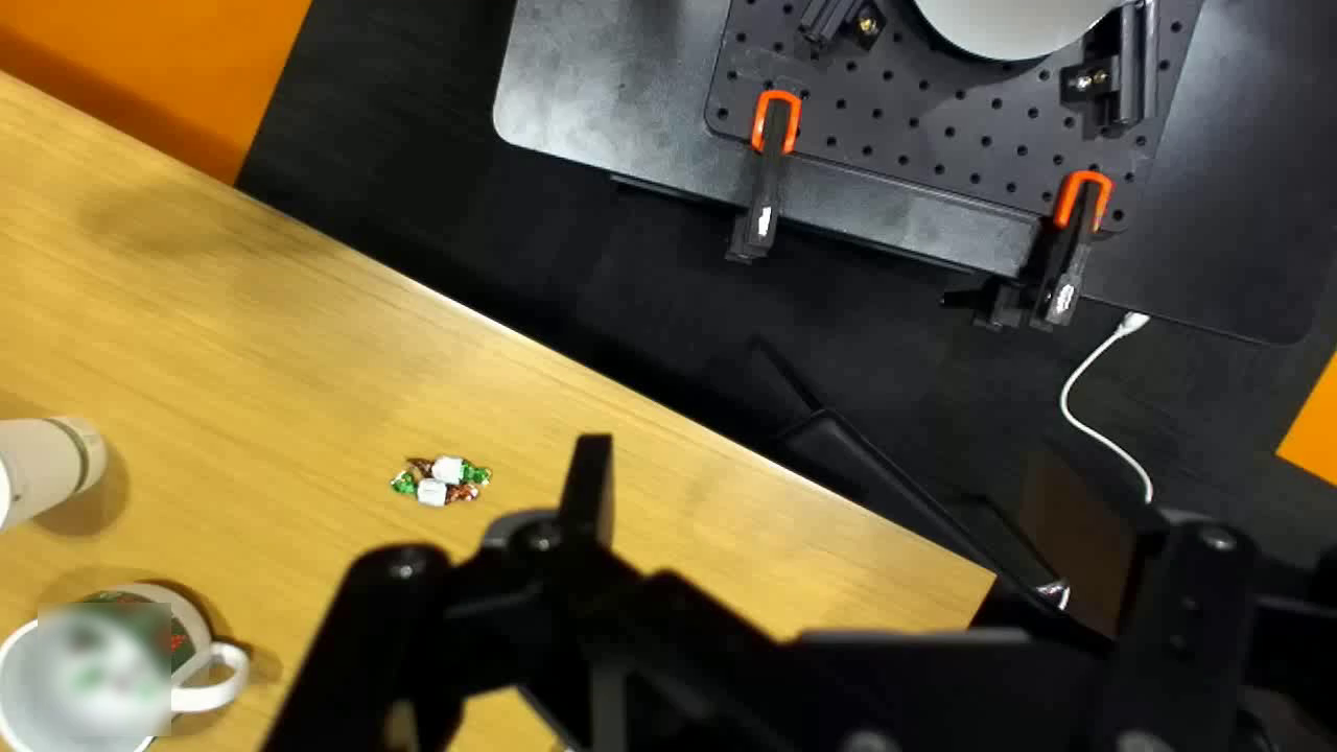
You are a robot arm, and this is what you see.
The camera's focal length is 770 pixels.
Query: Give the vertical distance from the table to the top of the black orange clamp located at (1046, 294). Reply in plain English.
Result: Its top is 4.0 cm up.
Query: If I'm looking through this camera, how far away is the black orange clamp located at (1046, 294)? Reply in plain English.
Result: It's roughly 56.2 cm from the lens.
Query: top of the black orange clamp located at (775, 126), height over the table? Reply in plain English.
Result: It reaches 3.6 cm.
